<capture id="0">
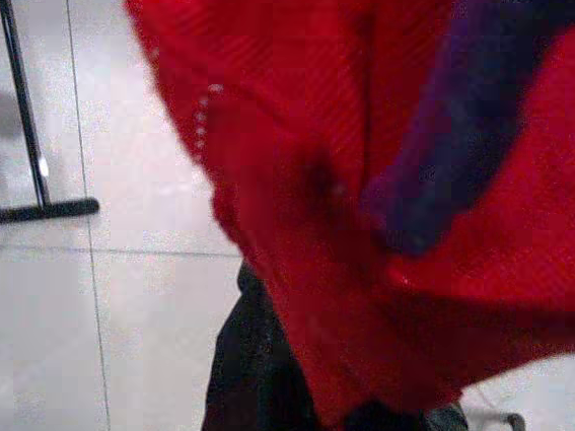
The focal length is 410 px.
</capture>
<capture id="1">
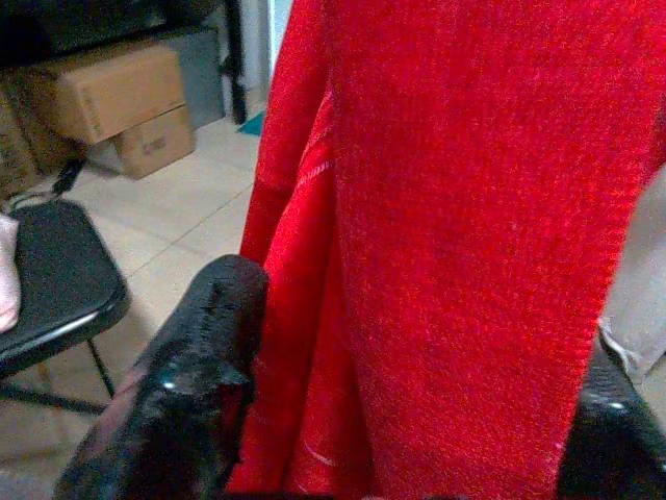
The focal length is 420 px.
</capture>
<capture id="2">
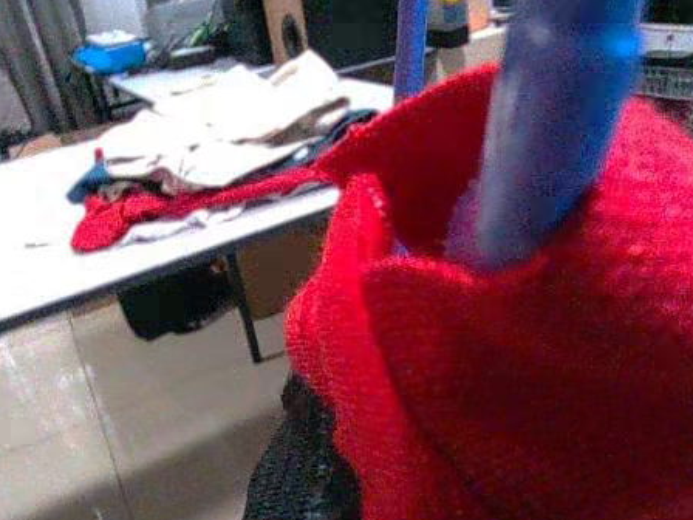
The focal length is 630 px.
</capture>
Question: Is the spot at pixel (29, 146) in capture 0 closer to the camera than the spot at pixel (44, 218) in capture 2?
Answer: Yes

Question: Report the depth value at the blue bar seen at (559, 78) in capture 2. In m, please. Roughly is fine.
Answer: About 0.05m

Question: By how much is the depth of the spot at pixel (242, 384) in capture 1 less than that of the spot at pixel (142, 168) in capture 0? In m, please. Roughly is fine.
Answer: 0.70m

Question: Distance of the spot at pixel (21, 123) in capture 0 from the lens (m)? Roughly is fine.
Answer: About 0.77m

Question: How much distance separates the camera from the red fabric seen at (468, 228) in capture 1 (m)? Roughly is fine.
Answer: About 0.06m

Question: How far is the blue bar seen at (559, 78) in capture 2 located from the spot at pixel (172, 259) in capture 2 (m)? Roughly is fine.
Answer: About 0.73m

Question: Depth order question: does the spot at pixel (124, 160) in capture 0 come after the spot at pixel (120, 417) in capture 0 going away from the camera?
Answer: No

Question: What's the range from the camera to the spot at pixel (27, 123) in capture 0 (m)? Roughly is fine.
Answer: About 0.77m

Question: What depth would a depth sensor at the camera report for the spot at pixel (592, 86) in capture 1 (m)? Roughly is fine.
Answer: About 0.05m

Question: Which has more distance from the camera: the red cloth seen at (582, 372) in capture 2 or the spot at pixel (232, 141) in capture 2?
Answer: The spot at pixel (232, 141) in capture 2

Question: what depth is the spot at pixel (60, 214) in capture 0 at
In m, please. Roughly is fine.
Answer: About 0.81m

